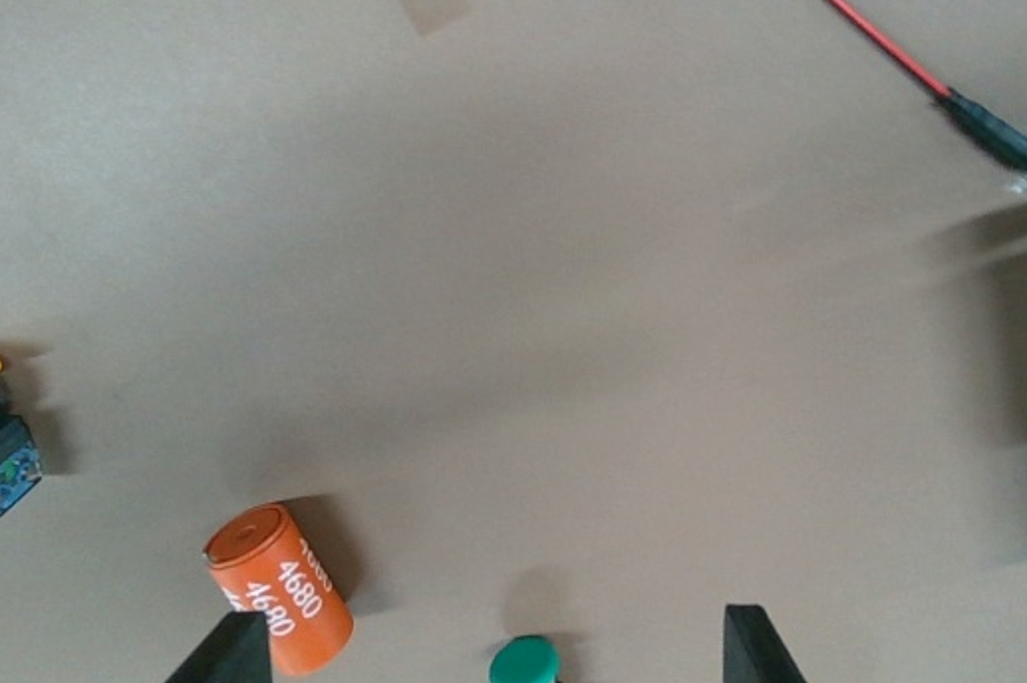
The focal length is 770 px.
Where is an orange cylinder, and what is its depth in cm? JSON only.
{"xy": [263, 564], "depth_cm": 37.3}
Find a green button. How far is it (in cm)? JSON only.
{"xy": [525, 668], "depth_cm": 41.2}
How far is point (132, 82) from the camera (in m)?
0.315
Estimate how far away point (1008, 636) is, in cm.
40.6
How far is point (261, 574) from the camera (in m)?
0.374
